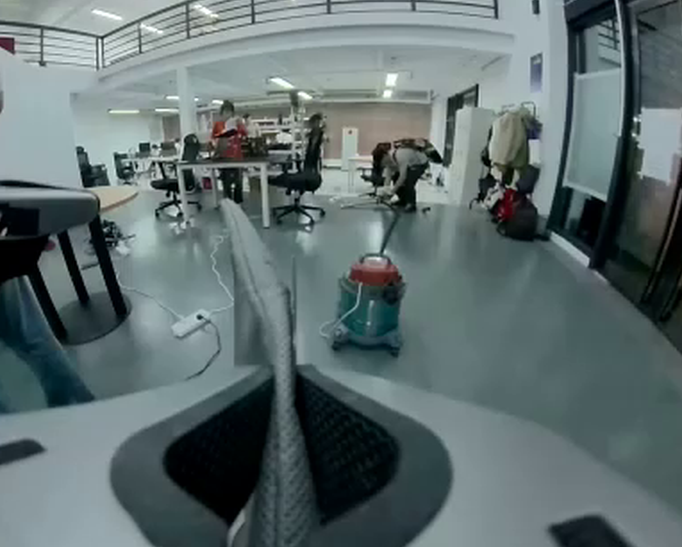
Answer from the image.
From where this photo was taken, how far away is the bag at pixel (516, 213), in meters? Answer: About 2.96 m
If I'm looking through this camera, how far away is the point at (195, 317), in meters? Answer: About 1.44 m
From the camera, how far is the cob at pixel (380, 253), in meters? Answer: Not in frame
